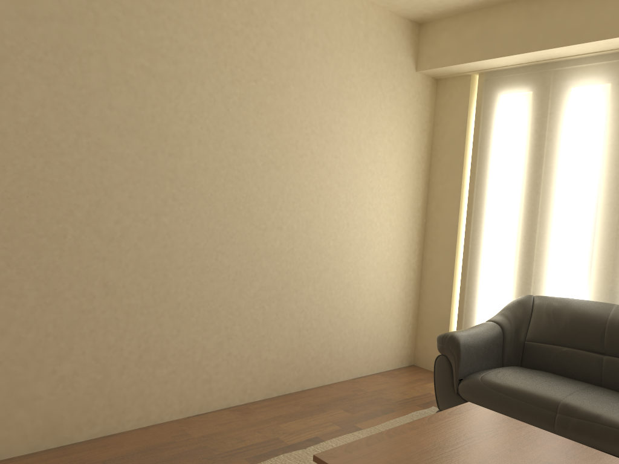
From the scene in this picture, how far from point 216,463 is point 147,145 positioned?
1.81 meters

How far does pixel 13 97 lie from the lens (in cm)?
263

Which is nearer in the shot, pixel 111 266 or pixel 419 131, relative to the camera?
pixel 111 266

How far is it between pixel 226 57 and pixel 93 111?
931mm

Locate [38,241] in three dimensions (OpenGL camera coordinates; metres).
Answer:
(-1.40, -0.05, -2.77)

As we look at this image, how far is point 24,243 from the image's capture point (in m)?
2.72

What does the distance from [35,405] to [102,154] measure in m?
1.38

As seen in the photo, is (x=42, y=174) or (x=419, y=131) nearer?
(x=42, y=174)

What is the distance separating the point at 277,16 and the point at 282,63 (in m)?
0.31

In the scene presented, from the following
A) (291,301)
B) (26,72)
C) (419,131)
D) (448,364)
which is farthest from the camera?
(419,131)

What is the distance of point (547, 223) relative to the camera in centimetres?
399

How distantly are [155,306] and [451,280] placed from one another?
258 cm

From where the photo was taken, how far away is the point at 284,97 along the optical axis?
12.2 feet

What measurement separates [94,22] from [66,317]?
1.59 metres

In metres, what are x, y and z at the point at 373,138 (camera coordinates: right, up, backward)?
(0.51, 0.76, -4.32)

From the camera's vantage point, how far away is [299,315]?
3974mm

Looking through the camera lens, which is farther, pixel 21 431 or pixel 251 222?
pixel 251 222

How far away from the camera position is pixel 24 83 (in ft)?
8.72

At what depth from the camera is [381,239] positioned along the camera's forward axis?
4.50 metres

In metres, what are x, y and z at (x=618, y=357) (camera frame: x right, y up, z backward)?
(1.86, -0.76, -3.23)

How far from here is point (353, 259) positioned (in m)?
4.30

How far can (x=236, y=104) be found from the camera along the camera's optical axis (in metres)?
3.46

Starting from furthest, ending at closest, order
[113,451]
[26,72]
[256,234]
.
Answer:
[256,234] > [113,451] > [26,72]
